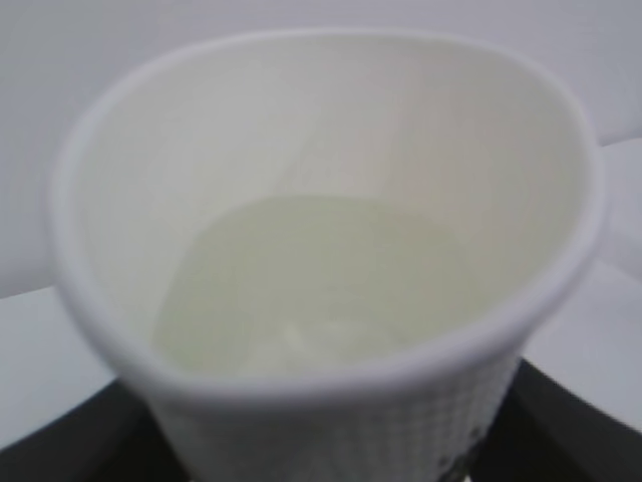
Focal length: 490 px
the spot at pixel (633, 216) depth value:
40 centimeters
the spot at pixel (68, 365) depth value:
24 centimeters
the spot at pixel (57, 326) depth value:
26 centimeters
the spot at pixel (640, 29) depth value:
48 centimeters
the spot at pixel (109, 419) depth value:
7 centimeters
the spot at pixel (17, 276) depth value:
30 centimeters
